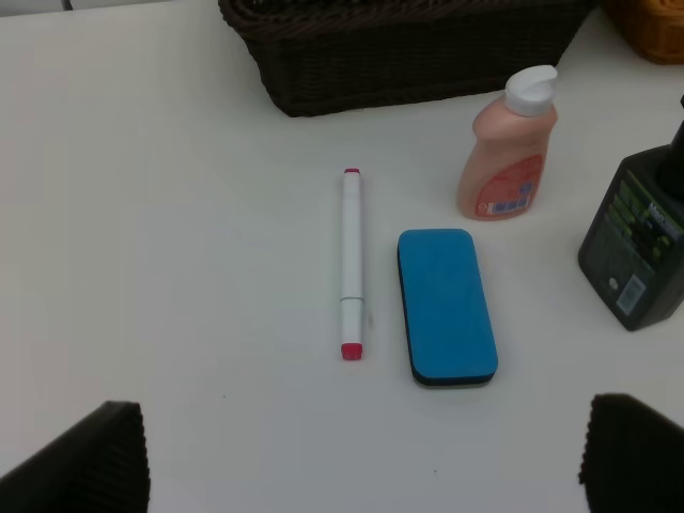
pixel <111, 228> depth beyond pixel <385, 429>:
9.0 centimeters.
direct distance pixel <320, 448>–pixel <111, 228>:
22.5 centimeters.
pixel <320, 448> z-depth:
37.3 centimeters.
distance from camera to pixel <188, 290>:
43.9 centimeters.
pixel <296, 31> distance from lens:
44.7 centimeters.
which nearer pixel <234, 377> or pixel <383, 96>:
Pixel <234, 377>.
